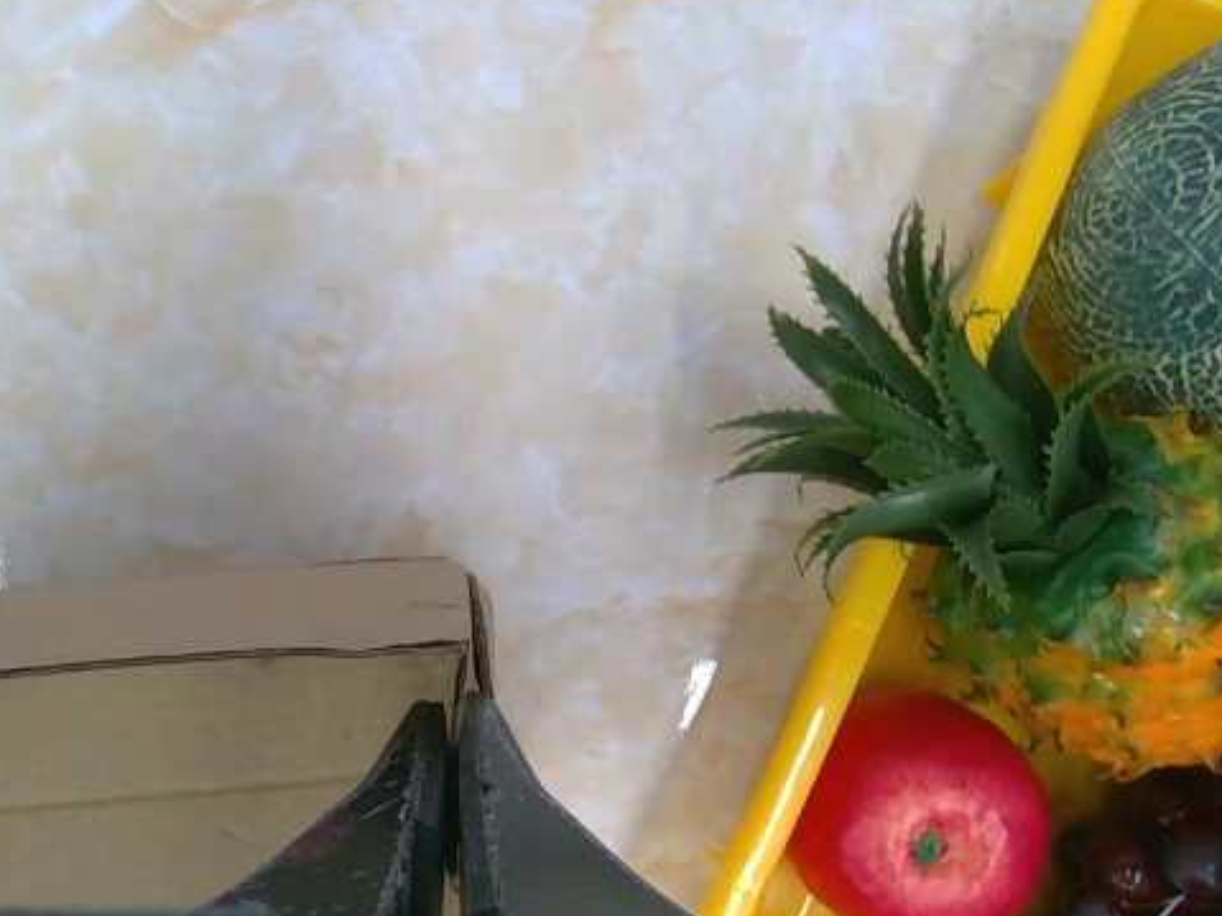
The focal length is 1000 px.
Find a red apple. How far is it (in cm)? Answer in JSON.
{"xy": [924, 830], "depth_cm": 28.0}
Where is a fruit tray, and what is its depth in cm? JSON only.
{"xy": [1156, 14], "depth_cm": 30.3}
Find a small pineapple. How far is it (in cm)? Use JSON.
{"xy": [1111, 595], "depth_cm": 24.9}
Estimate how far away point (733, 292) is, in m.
0.359
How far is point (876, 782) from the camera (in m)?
0.287
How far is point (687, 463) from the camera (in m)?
0.356
